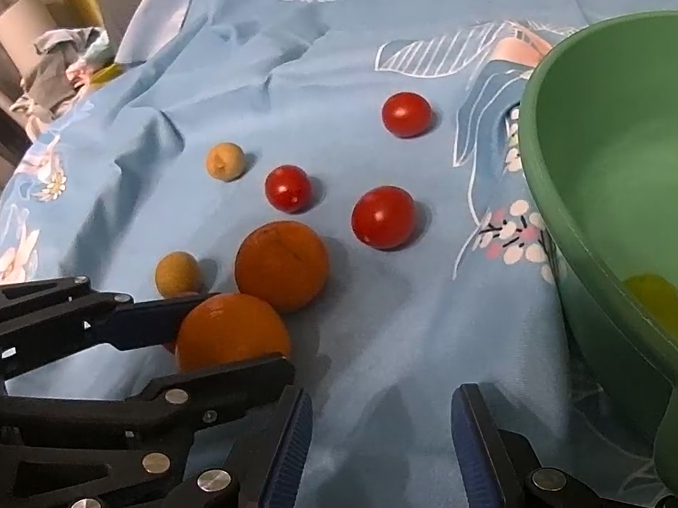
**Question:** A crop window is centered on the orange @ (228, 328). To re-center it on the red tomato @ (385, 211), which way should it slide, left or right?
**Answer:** right

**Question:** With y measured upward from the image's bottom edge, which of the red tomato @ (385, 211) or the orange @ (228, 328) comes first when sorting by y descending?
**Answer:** the red tomato

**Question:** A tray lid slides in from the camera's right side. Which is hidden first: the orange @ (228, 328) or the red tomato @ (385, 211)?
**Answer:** the red tomato

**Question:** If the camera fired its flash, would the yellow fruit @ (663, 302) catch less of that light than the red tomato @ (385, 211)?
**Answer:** no

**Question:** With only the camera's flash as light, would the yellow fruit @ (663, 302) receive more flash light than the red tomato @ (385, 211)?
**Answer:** yes

